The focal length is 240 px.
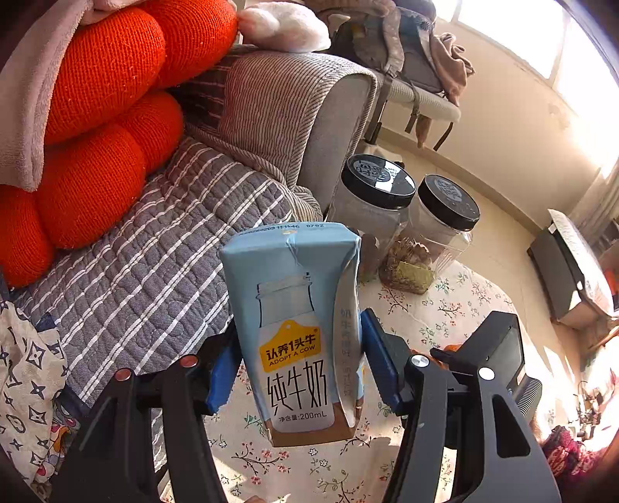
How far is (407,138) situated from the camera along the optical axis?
56.28 inches

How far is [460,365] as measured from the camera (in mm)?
139

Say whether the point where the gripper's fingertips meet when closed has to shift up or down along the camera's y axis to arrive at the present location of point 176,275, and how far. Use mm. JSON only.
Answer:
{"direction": "up", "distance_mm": 19}

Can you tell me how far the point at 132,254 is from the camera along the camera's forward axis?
163mm

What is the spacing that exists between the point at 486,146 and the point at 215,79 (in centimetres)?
174.2

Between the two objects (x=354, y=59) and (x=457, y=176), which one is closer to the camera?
(x=354, y=59)

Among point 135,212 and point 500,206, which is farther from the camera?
point 500,206

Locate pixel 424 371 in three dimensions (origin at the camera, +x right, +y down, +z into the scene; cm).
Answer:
(4.0, 3.9, 6.7)

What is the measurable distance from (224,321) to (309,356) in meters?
0.121

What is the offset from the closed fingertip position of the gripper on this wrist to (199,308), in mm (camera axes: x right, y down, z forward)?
(-83, 7, 42)

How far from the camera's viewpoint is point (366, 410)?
0.234 metres

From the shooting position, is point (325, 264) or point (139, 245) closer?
point (325, 264)

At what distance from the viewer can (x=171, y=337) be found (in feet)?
0.496

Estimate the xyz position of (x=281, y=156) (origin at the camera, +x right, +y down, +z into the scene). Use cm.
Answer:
(-2.6, -10.7, 24.0)

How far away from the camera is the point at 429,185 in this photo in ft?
0.861

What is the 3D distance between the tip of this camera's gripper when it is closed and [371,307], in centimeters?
22.2

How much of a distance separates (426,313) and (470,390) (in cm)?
31.0

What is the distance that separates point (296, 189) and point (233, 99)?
132 mm

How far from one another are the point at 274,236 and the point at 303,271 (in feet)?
0.060

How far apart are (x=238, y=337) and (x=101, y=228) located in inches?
7.14

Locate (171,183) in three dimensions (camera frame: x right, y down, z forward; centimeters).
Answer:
(-14.5, -8.0, 22.2)

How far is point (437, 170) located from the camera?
138.9 cm

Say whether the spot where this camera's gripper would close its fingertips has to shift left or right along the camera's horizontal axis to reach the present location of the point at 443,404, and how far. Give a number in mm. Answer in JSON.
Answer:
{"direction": "right", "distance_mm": 41}

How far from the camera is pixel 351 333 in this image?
0.316ft

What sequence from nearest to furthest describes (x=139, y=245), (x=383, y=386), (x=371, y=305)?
(x=383, y=386) → (x=139, y=245) → (x=371, y=305)

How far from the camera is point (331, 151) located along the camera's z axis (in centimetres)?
30.6

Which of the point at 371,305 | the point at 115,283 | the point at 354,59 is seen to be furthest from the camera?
the point at 354,59
